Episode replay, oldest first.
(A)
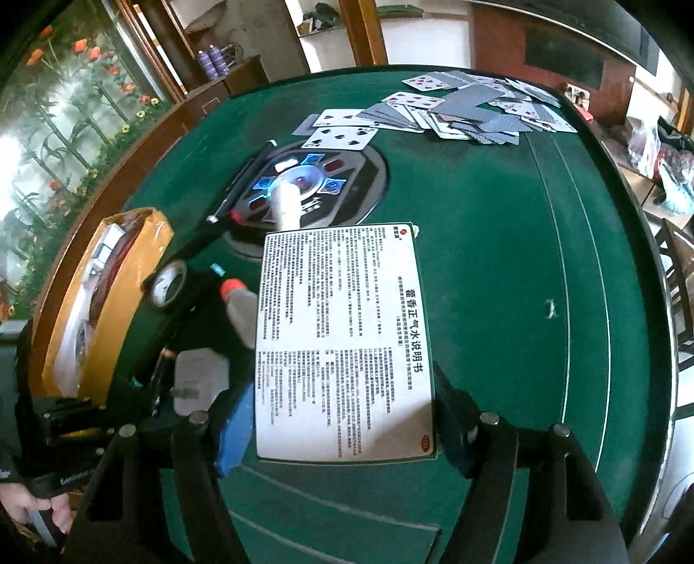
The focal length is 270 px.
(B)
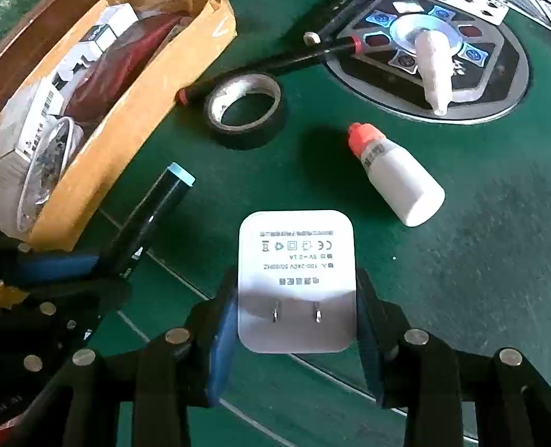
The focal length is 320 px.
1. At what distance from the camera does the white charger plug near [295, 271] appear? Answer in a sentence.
Seen from the camera, the white charger plug near [295, 271] lies at a depth of 10.9 cm.
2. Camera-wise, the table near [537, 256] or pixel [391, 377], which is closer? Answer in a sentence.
Between the table near [537, 256] and pixel [391, 377], the lens is nearest to pixel [391, 377].
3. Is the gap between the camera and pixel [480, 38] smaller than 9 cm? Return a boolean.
False
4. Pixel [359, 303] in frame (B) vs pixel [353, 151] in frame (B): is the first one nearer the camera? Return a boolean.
True
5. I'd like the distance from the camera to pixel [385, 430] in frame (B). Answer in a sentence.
The distance between the lens and pixel [385, 430] in frame (B) is 13.9 cm.
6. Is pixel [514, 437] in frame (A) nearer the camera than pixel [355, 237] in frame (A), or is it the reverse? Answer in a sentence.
Between pixel [514, 437] in frame (A) and pixel [355, 237] in frame (A), the one more in the foreground is pixel [514, 437] in frame (A).
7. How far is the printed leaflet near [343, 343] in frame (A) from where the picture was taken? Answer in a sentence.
Along the camera's viewing axis, the printed leaflet near [343, 343] in frame (A) is 10.1 cm out.
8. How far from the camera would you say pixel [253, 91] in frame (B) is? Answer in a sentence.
From where the picture was taken, pixel [253, 91] in frame (B) is about 23.1 cm away.
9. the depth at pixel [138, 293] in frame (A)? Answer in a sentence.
The image puts pixel [138, 293] in frame (A) at a depth of 25.2 cm.
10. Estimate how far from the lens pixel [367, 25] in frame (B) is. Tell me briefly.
The depth of pixel [367, 25] in frame (B) is 24.0 cm.
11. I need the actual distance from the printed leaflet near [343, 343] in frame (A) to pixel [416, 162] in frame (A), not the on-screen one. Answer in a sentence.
From the printed leaflet near [343, 343] in frame (A) to pixel [416, 162] in frame (A) it is 23.1 cm.
